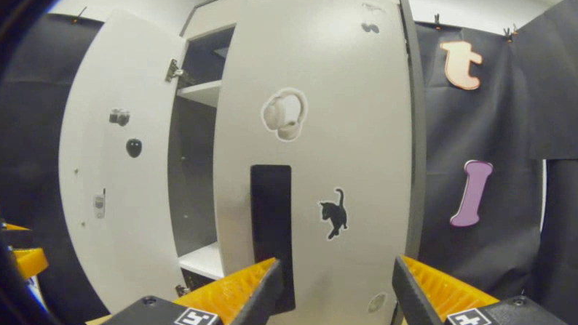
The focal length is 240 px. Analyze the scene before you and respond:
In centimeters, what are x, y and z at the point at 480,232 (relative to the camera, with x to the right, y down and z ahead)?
(72.2, 30.9, 63.2)

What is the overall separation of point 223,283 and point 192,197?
18.16 inches

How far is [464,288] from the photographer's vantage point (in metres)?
0.075

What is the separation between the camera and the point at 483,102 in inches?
25.18

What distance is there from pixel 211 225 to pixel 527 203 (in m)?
1.151

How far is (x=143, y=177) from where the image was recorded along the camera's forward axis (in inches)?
15.25

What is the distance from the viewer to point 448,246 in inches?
26.81

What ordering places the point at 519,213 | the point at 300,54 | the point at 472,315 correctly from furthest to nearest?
the point at 519,213, the point at 300,54, the point at 472,315

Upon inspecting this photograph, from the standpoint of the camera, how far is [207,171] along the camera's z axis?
58.9 centimetres

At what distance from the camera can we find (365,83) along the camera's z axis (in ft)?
0.841

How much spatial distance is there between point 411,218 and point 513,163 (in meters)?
0.747

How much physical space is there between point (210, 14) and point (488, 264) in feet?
4.385

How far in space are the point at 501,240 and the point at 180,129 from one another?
1.166 meters

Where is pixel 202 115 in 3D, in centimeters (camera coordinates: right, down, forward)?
(-22.3, -13.3, 55.5)

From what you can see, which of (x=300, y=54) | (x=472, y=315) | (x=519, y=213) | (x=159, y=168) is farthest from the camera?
(x=519, y=213)

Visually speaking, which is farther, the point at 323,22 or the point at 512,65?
the point at 512,65

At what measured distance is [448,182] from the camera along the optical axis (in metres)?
0.697

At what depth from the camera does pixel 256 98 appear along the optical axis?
20.1 cm

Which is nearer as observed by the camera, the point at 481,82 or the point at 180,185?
the point at 180,185

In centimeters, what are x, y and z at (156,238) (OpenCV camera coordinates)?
(-28.7, 17.0, 40.5)

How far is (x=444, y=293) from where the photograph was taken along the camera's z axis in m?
0.079

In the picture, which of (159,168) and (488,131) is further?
(488,131)

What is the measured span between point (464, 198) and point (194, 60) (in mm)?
998
